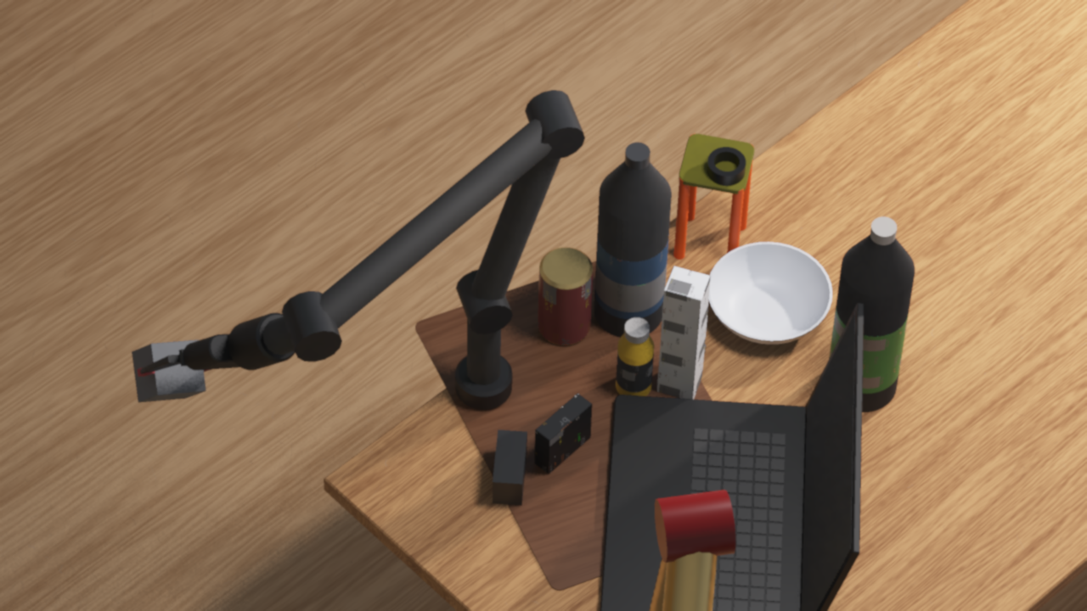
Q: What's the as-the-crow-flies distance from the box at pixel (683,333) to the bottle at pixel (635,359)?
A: approximately 0.07 metres
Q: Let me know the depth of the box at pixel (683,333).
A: approximately 4.36 metres
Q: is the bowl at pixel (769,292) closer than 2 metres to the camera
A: no
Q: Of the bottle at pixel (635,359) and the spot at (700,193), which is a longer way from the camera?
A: the spot at (700,193)
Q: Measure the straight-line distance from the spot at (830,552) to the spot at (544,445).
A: approximately 0.39 metres
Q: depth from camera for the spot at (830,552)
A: approximately 4.17 metres
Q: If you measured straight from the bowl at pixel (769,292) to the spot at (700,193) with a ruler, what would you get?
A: approximately 0.93 metres
